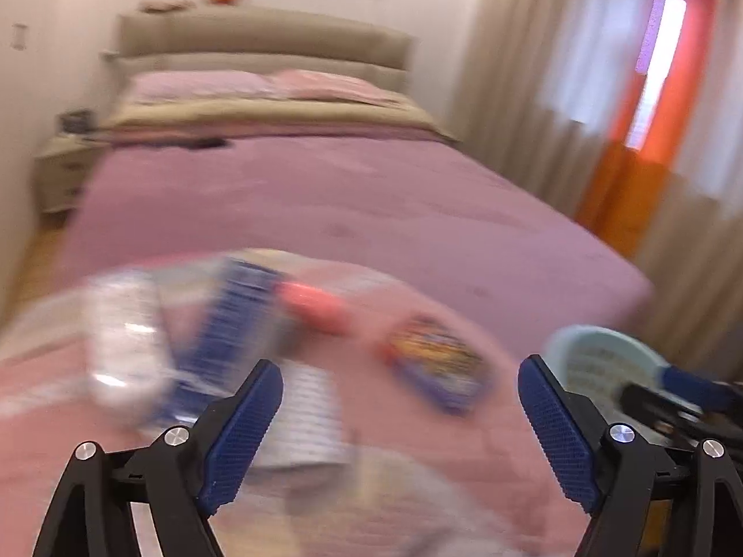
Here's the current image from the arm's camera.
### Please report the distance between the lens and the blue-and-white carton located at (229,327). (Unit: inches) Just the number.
7.4

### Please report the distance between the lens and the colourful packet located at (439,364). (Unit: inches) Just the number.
10.8

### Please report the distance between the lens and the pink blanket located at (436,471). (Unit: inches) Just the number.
8.6

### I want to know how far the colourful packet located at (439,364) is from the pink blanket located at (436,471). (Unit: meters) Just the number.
0.085

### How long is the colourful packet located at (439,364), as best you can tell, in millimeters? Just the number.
89

